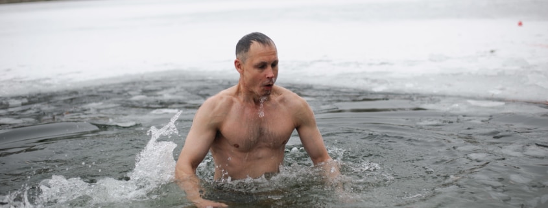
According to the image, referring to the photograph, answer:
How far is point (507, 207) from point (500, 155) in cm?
120

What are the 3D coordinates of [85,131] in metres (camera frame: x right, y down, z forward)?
(-2.13, 0.31, 6.06)

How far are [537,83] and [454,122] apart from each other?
1.98 metres

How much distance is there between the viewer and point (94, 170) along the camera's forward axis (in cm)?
482

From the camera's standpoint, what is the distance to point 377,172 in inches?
174

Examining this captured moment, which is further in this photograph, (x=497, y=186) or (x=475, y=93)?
(x=475, y=93)

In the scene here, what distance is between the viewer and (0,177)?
464 centimetres

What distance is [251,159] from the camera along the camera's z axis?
3.97m

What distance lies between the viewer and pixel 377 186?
13.3ft

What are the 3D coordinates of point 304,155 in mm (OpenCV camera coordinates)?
(288, 490, 5059)

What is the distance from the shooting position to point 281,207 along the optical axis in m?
3.68

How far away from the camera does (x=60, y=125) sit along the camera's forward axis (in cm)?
624

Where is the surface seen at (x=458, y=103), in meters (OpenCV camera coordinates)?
(2.25, -0.01, 6.54)

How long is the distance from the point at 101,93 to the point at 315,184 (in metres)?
4.86

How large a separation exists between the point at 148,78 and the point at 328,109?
362cm

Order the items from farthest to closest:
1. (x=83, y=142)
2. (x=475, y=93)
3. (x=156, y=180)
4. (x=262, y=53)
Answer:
(x=475, y=93), (x=83, y=142), (x=156, y=180), (x=262, y=53)

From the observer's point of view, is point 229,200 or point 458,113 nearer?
point 229,200

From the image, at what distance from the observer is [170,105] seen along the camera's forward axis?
7035 mm

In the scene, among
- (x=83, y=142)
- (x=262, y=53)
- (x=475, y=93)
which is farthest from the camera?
(x=475, y=93)

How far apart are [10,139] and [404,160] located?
4.15 meters

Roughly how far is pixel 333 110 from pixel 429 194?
2.84m

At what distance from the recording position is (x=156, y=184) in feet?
13.5

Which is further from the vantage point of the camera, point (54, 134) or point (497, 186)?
point (54, 134)
